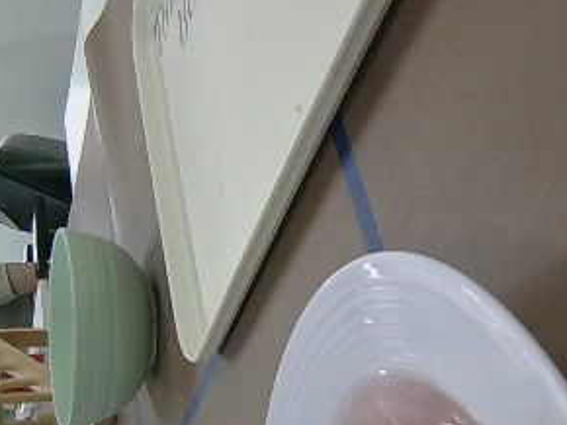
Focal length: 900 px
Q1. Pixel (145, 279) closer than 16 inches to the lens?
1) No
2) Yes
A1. 1

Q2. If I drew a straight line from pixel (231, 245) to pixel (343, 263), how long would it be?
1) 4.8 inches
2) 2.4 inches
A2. 1

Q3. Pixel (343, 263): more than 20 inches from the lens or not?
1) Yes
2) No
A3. 2

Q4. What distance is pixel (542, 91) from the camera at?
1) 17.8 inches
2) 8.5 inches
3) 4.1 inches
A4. 2

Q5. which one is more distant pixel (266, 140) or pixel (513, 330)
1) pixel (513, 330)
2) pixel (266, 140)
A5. 2

